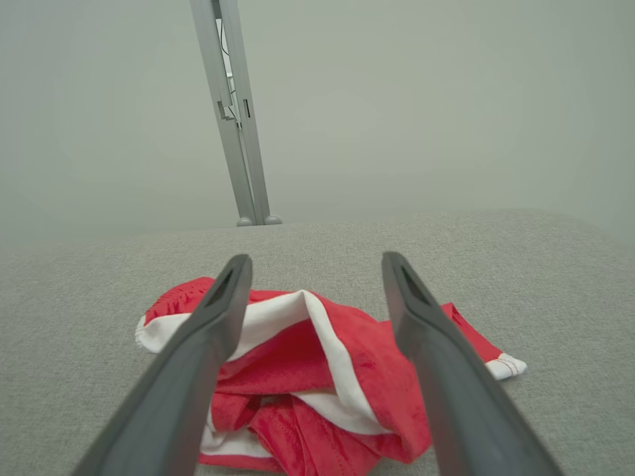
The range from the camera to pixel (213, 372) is 78 mm.
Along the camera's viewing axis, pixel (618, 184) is 720 mm out.
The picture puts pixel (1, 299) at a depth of 348 mm.
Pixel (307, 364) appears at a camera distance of 182 mm.
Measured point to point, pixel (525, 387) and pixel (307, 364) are 159 mm apart.
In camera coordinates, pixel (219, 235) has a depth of 450 mm.
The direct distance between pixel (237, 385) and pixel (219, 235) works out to 294 mm.
